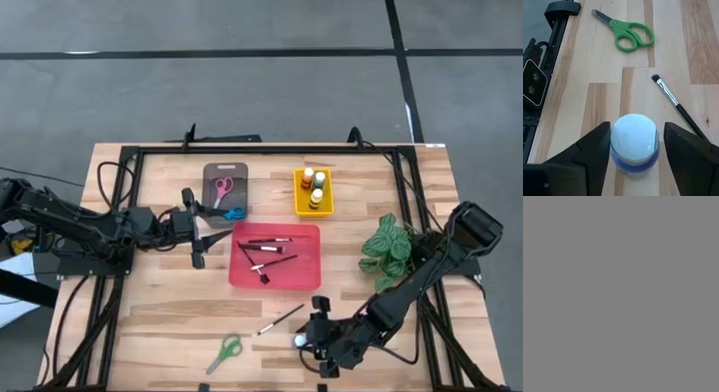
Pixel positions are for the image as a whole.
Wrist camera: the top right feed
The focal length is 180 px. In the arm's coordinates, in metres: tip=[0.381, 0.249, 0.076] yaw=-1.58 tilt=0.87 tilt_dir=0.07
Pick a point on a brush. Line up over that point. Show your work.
Brush: at (676, 105)
Where the gripper would land: (638, 130)
Error right in the picture ≈ 0.045 m
Error up in the picture ≈ 0.056 m
Picture right, in the arm's axes = (cos(yaw), sin(yaw)) = (cos(-1.58), sin(-1.58)) = (-0.009, -1.000)
Picture up, in the arm's axes = (-sin(yaw), cos(yaw)) = (1.000, -0.009)
Move = error right × picture right + error up × picture up = 0.045 × (-0.009, -1.000) + 0.056 × (1.000, -0.009) = (0.056, -0.046) m
Goal = tip + move = (0.381, 0.249) + (0.056, -0.046) = (0.437, 0.203) m
Length of the move = √(0.056² + (-0.046)²) = 0.072 m
Lined up before moving (within 0.02 m)? 0.072 ≥ 0.02, so no
